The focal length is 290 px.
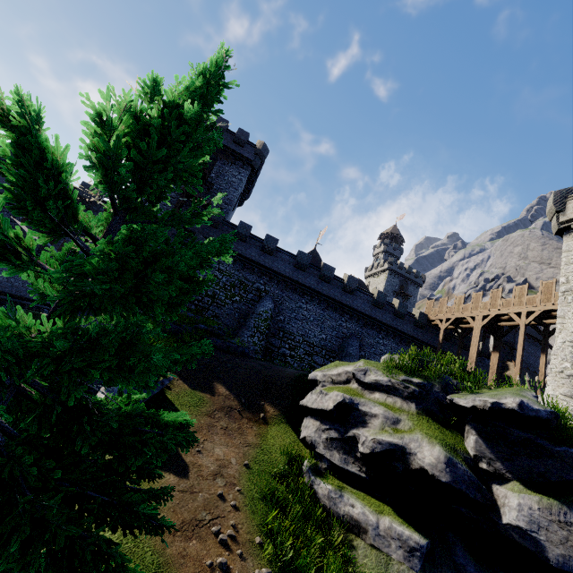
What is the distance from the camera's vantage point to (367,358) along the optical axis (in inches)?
1238

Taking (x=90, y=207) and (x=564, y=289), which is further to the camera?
(x=90, y=207)

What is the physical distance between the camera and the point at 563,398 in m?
16.1

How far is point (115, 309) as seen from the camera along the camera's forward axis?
10.2ft

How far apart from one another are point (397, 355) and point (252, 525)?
9.18 m

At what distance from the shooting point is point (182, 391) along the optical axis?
14.2 m

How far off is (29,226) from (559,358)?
36729 millimetres

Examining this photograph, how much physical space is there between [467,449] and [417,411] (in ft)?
6.01

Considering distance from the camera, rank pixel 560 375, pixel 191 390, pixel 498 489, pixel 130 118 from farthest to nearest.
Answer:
pixel 560 375 > pixel 191 390 > pixel 498 489 > pixel 130 118

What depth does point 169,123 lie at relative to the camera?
4.07 metres

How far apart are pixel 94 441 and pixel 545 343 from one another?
31.7 meters

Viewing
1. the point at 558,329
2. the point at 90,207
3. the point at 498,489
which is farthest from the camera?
the point at 90,207

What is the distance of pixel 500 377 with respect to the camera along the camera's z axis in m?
33.7

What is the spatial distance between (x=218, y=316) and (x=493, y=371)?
26.4 metres

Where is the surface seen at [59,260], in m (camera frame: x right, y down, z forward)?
(-4.00, -0.47, 5.05)

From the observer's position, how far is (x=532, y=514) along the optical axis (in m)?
7.83

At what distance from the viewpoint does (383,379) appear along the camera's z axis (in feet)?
39.0

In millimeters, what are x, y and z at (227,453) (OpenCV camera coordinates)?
(-2367, 6739, 11562)

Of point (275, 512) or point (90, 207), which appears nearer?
point (275, 512)

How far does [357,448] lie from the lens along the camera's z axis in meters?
10.9

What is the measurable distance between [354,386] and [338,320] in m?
18.7

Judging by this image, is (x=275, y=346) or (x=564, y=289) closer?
(x=564, y=289)

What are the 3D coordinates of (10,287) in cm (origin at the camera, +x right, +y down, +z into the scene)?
(-1515, 7, 1571)
